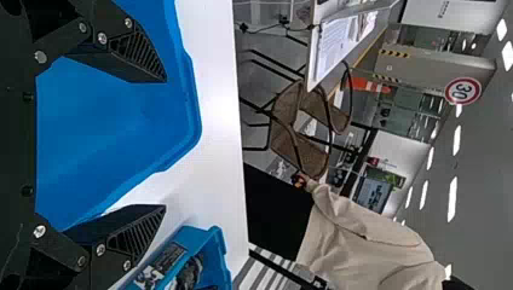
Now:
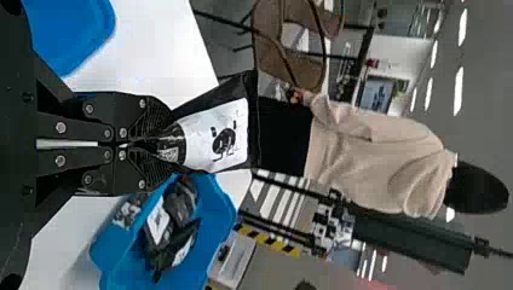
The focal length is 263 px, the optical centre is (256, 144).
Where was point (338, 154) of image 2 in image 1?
[333, 244]
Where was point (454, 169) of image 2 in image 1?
[444, 283]
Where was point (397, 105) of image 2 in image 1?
[393, 199]
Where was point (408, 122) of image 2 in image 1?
[402, 228]
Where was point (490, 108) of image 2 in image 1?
[483, 222]
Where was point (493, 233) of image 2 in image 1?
out of view
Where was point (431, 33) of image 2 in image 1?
[428, 138]
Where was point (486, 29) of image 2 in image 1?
[478, 146]
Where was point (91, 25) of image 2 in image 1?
[184, 136]
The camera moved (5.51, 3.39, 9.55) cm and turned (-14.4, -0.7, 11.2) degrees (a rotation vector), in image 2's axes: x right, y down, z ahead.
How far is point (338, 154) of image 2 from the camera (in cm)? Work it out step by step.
Match in image 1: (333, 244)
Lens distortion: small
With the camera's turn undone = (333, 244) rotated by (14.4, 0.7, -11.2) degrees = (343, 158)
Disparity in x = 343 − 338 = 5 px, too small to triangulate
Estimated depth ≈ 114.9 cm
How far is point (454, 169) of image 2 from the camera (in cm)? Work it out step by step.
Match in image 1: (444, 283)
Lens distortion: small
With the camera's turn undone = (444, 283) rotated by (14.4, 0.7, -11.2) degrees = (450, 173)
Disparity in x = 450 − 454 = -4 px, too small to triangulate
Estimated depth ≈ 107.5 cm
